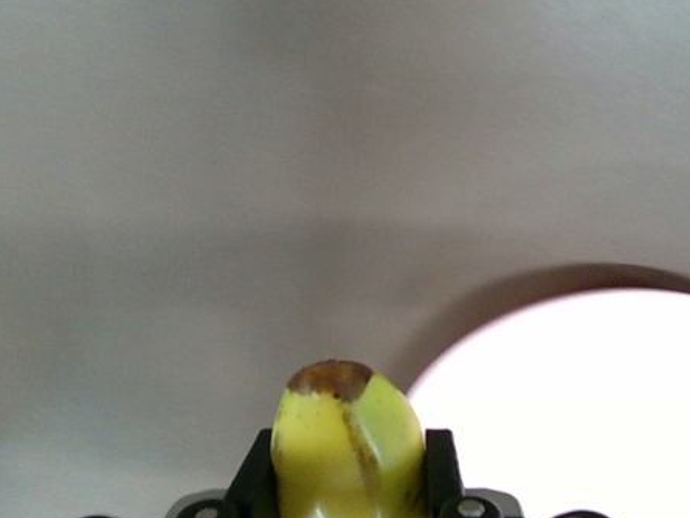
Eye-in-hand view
Estimate depth: the surface at (62, 369).
(A) 26.1 inches (B) 8.6 inches (C) 18.0 inches (D) 12.4 inches
D
Estimate the camera's range to the surface at (199, 87).
(A) 9.4 inches (B) 16.2 inches
A
what depth is the surface at (186, 366) at
(A) 11.7 inches (B) 24.6 inches (C) 8.1 inches (D) 17.0 inches
A
